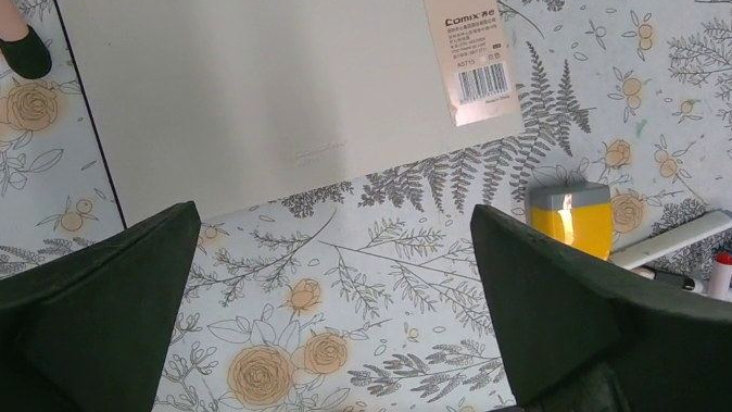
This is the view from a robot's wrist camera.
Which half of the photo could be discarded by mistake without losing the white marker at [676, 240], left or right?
Left
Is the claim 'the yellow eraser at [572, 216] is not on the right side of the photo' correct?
No
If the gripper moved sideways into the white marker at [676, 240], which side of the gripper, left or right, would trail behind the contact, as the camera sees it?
Left
